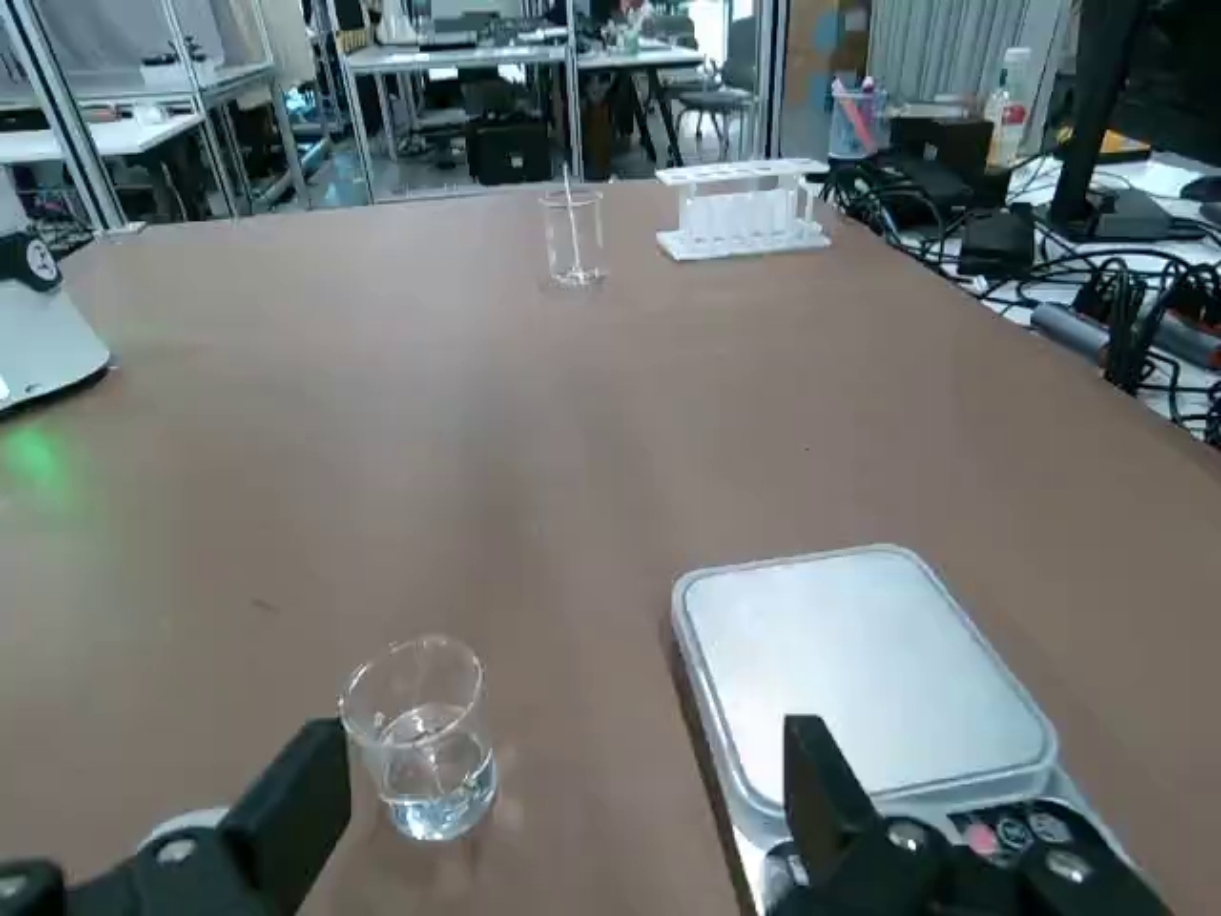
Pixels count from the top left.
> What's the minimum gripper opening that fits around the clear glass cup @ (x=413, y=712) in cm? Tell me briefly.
Around 5.3 centimeters, I'd say.
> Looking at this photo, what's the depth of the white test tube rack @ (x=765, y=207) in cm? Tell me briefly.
97.5 centimeters or so.
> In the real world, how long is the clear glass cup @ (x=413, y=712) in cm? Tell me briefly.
around 8.5 centimeters
